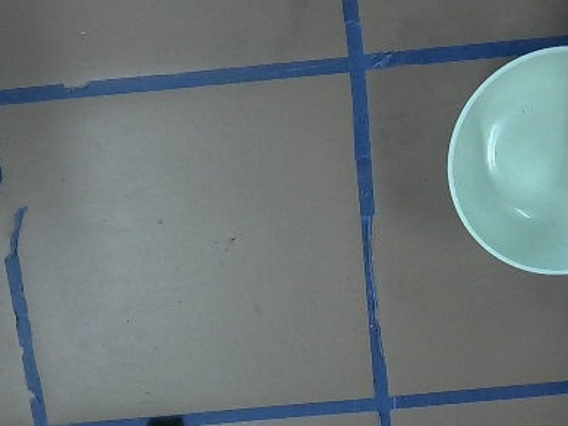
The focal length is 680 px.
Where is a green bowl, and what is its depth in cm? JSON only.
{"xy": [564, 142], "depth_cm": 44.7}
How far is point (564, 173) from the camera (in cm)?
45.1
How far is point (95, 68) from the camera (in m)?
0.44
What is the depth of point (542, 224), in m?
0.45
